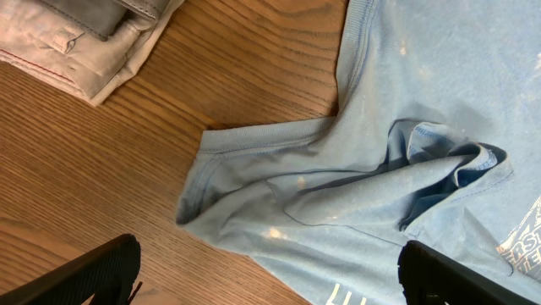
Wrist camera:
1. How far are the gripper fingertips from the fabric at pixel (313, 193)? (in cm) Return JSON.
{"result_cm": 13.0}
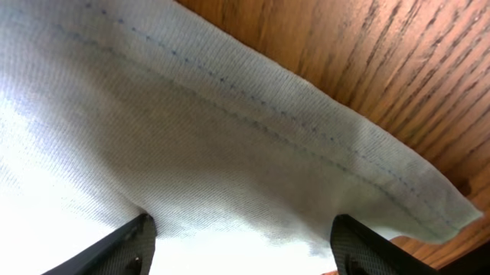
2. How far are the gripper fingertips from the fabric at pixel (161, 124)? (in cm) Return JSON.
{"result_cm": 5.3}
